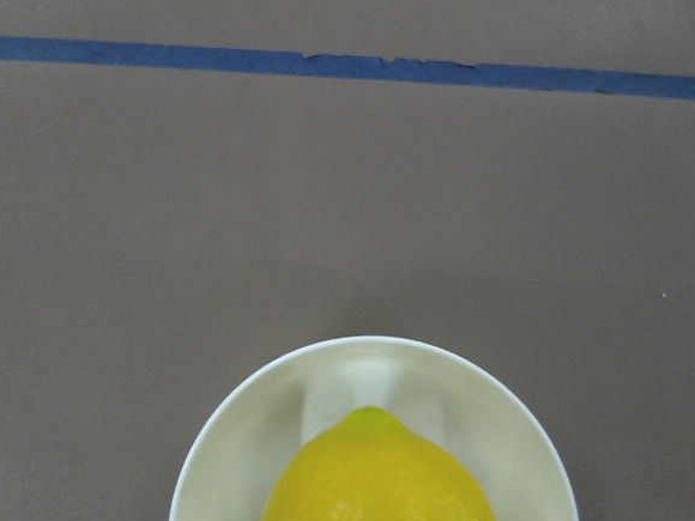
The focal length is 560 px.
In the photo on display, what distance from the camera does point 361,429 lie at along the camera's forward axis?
156 mm

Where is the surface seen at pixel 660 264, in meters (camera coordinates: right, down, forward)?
(0.123, 0.001, 0.221)

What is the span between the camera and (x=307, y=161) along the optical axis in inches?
8.71

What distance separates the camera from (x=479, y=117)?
0.23 meters

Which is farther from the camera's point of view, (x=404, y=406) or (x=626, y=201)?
(x=626, y=201)

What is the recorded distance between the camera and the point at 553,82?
226mm

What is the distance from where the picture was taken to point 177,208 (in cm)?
21.8

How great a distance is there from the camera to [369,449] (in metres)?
0.14

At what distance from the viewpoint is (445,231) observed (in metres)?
0.22

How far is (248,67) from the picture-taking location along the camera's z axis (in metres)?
0.22

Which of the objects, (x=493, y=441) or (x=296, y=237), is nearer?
(x=493, y=441)

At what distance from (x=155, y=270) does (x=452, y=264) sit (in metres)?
0.12

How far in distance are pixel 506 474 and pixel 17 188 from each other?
0.21 metres

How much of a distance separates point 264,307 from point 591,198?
0.14 metres

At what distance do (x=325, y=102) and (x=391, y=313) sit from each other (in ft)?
0.29

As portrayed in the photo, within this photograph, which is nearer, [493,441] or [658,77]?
[493,441]

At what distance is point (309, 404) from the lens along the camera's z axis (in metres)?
0.20

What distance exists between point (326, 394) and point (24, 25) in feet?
0.63

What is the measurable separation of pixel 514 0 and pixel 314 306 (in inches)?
5.87

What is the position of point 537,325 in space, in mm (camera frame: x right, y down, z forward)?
(74, 25, 218)

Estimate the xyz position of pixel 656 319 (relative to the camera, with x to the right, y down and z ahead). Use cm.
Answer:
(12.0, 2.3, 21.9)
